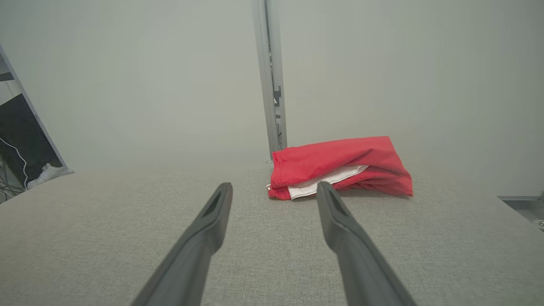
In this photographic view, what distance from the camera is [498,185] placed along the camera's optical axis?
2.343ft

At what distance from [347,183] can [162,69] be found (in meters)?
0.714

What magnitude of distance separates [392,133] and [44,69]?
50.24 inches

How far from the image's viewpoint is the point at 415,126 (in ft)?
2.214

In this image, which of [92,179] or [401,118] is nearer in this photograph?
[92,179]

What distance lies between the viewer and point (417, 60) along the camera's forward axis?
1.961ft

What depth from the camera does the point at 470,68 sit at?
582mm

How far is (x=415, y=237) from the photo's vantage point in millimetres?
242

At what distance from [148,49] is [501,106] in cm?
113.5

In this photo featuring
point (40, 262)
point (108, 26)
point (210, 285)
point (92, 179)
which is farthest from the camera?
point (108, 26)

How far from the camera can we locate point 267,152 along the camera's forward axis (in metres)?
0.779

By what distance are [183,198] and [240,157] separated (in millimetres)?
433

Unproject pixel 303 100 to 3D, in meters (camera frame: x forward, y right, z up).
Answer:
(0.695, 0.105, 0.229)

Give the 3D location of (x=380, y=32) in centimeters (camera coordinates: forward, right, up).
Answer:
(58.3, 30.8, 38.9)

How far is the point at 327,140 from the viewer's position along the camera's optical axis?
0.741 meters

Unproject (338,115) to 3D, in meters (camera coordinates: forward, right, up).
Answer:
(0.699, 0.221, 0.180)

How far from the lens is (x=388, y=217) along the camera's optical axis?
0.275 metres

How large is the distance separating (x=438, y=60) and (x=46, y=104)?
55.48 inches

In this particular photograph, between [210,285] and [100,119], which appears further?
[100,119]

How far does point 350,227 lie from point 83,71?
3.387ft

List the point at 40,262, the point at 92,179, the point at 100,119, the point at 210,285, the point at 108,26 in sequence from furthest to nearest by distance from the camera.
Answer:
the point at 100,119 > the point at 108,26 > the point at 92,179 > the point at 40,262 > the point at 210,285

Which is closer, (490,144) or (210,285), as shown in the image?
(210,285)

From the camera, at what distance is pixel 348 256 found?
69 millimetres
